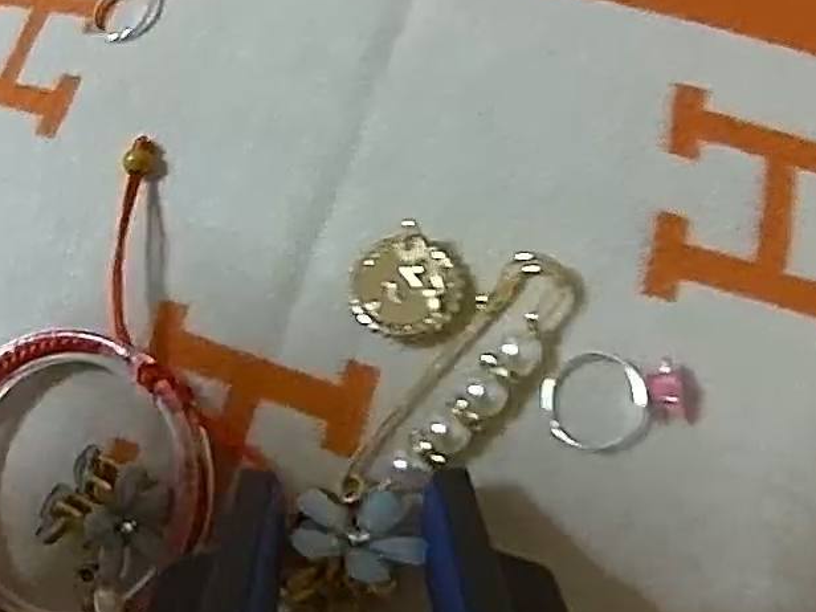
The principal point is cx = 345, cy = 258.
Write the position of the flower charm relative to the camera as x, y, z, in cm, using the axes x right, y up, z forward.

(0.1, -4.1, 12.9)

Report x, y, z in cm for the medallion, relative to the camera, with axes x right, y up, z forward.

(1.0, 0.0, 14.3)

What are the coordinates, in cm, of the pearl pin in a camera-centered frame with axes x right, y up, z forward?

(2.2, -1.8, 13.5)

